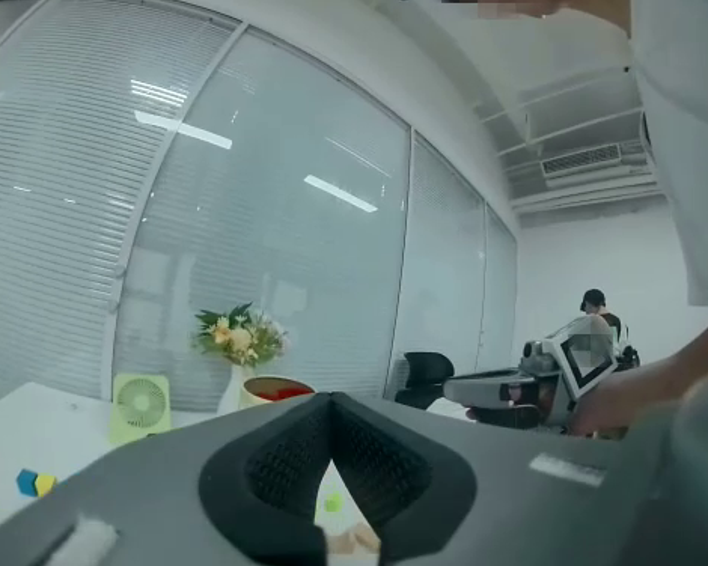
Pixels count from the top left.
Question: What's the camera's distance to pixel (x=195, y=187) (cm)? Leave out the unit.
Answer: 59

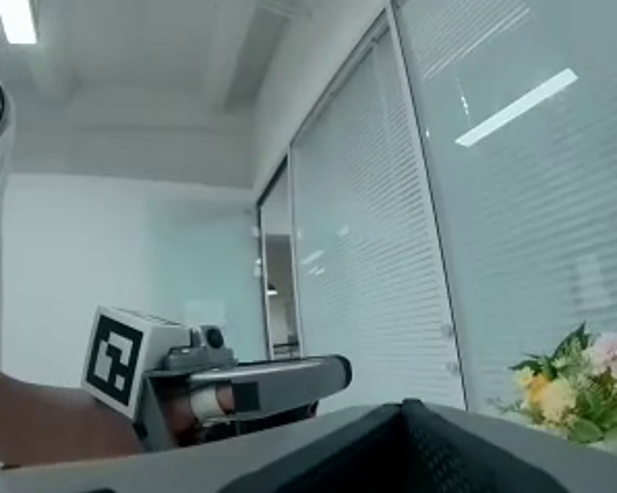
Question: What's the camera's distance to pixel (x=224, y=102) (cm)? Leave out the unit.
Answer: 288

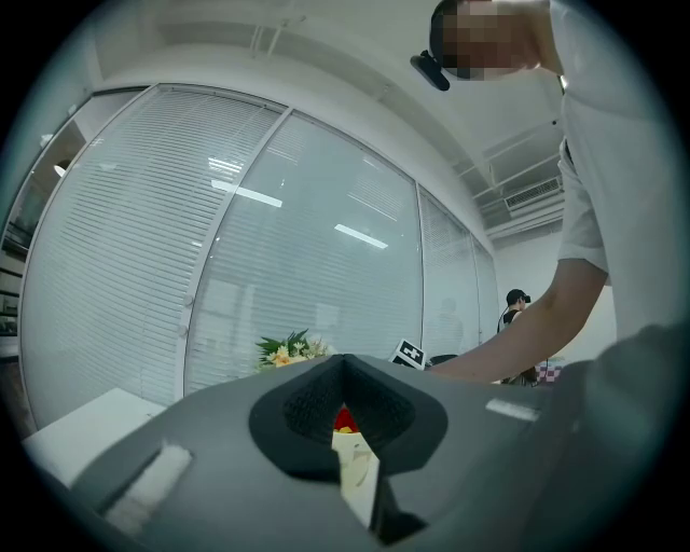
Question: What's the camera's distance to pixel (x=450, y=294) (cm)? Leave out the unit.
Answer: 118

